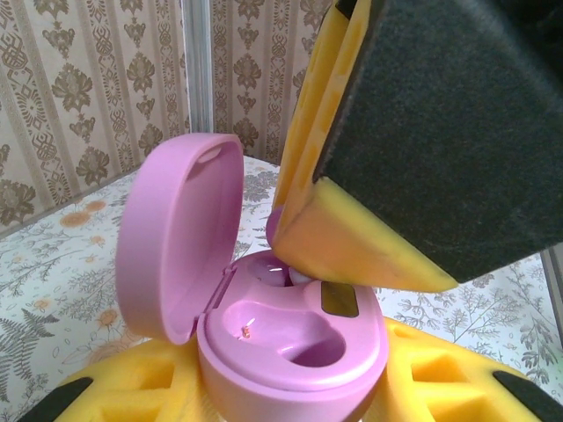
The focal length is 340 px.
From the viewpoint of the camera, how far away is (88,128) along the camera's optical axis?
582mm

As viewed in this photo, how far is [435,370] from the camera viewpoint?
68mm

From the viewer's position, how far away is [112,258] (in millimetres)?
458

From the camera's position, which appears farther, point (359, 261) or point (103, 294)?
point (103, 294)

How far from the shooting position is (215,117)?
32.33 inches

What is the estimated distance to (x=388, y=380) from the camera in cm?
6.1

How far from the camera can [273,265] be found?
95 mm

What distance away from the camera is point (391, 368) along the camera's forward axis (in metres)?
0.06

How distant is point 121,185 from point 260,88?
1.129 feet

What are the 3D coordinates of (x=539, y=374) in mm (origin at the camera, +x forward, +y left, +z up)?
(366, -275, -176)

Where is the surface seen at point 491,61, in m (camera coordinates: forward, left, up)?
(0.045, -0.027, 0.020)

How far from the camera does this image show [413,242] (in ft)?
0.19

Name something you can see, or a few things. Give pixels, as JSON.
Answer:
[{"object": "pink charging case", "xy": [289, 357]}]

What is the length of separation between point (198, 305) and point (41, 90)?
1.878 ft

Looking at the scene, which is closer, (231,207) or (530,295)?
(231,207)

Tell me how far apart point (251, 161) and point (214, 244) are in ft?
2.10

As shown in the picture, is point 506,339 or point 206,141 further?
point 506,339

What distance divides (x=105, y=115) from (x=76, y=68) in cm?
9.1
